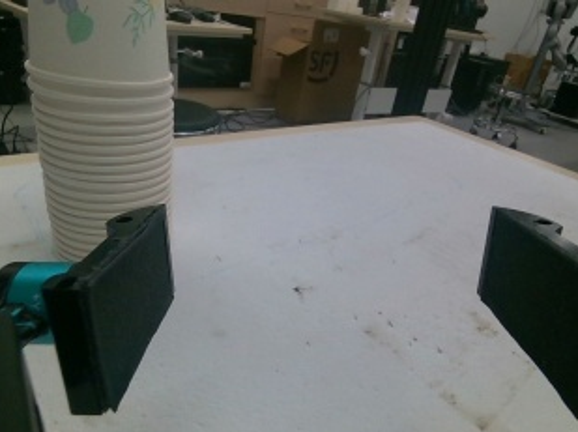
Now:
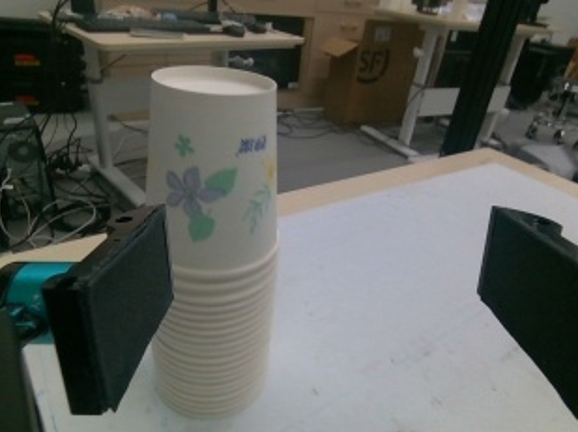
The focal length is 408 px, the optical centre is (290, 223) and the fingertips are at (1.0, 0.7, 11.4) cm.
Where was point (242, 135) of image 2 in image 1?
out of view
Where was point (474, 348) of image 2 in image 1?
[380, 235]
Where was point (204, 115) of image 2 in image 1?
out of view
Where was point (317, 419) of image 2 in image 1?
[218, 276]
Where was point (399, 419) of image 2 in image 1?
[299, 278]
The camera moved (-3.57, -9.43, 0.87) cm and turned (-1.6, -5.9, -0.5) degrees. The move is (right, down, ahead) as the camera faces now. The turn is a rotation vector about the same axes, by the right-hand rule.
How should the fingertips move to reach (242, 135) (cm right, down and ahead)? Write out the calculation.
In image 1: out of view, so can't triangulate
Depth by eye ≈ 16.5 cm
Right of the camera = (x − centre x) × depth ÷ focal length = (242 − 290) × 16.5 ÷ 408 = -1.9 cm
Down from the camera = (y − centre y) × depth ÷ focal length = (135 − 223) × 16.5 ÷ 408 = -3.6 cm
Offset = (right, down, depth) − fingertips = (-1.9, -3.6, 16.5) − (1.0, 0.7, 11.4) = (-2.9, -4.3, 5.1) cm
Would the fingertips close on that exact spot? no
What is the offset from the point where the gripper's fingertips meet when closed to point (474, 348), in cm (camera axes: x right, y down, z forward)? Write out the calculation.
In image 1: (380, 235)
Lens distortion: small
Without the rotation = (380, 235) rotated by (1.6, 5.9, 0.5) degrees = (425, 225)
Parallax in y = 225 − 348 = -123 px
Pixels from centre = 225 − 223 = 2 px
Depth = (focal length × move down − pixels from centre × move ahead) ÷ parallax = (408 × (-9.43) − 2 × 0.87) ÷ (-123) = (-3847.44 − 1.74) ÷ (-123) = -3849.18 ÷ (-123) = 31.3 cm
Right of the camera = (x − centre x) × depth ÷ focal length = (474 − 290) × 31.3 ÷ 408 = 14.1 cm
Down from the camera = (y − centre y) × depth ÷ focal length = (348 − 223) × 31.3 ÷ 408 = 9.6 cm
Offset = (right, down, depth) − fingertips = (14.1, 9.6, 31.3) − (1.0, 0.7, 11.4) = (13.1, 8.9, 19.9) cm
Would the fingertips close on that exact spot? no
